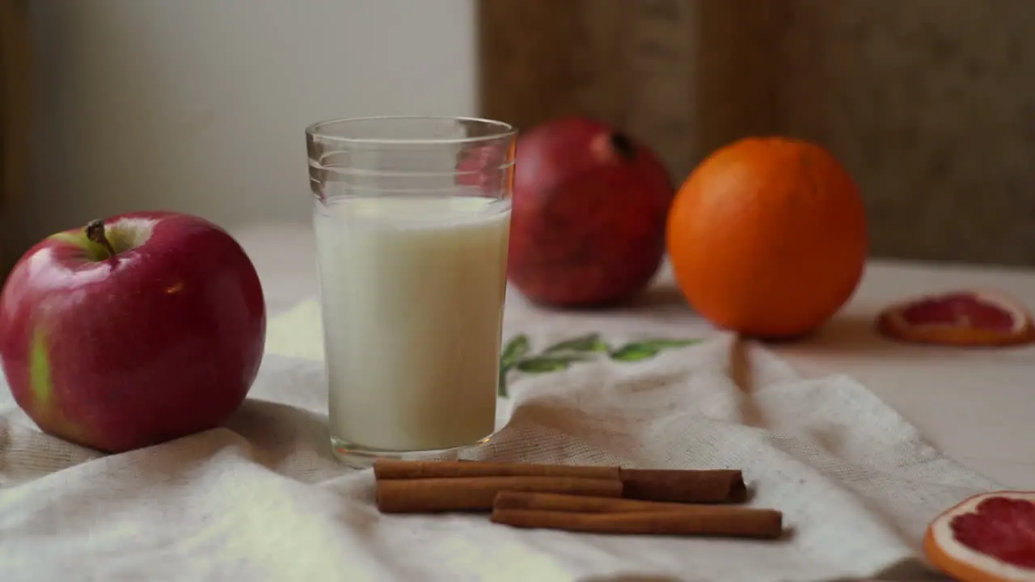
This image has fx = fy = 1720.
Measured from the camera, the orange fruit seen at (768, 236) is 70 cm away.
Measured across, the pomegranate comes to 8 cm.
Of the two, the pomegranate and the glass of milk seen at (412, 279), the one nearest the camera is the glass of milk.
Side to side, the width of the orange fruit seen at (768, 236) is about 8 cm.
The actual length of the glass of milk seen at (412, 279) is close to 11 cm.
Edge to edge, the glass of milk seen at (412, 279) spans 6 cm.
